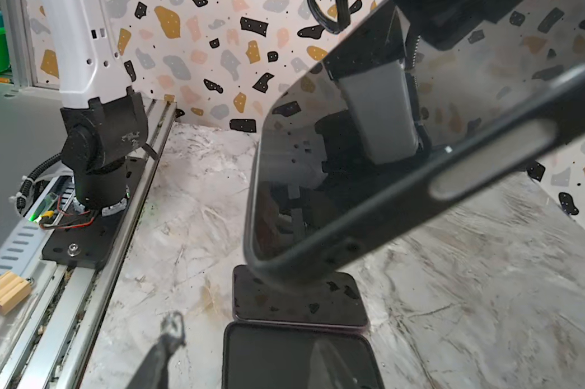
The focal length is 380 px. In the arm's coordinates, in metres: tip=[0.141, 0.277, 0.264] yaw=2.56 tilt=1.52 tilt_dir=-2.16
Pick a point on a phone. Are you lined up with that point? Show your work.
Phone: pixel (341, 313)
Where the gripper would land, going straight down: (237, 360)
Offset right in the picture ≈ 0.153 m
Offset up in the picture ≈ 0.212 m
Picture right, in the arm's axes = (cos(yaw), sin(yaw)) = (cos(2.56), sin(2.56)) = (-0.836, 0.549)
Picture up, in the arm's axes = (-sin(yaw), cos(yaw)) = (-0.549, -0.836)
Move = offset right * picture right + offset up * picture up = 0.153 * (-0.836, 0.549) + 0.212 * (-0.549, -0.836) = (-0.244, -0.093) m
Target = tip + move = (0.141, 0.277) + (-0.244, -0.093) = (-0.103, 0.184) m
Length of the move = sqrt((-0.244)^2 + (-0.093)^2) = 0.261 m
Lined up (within 0.02 m)? 0.261 >= 0.02, so no
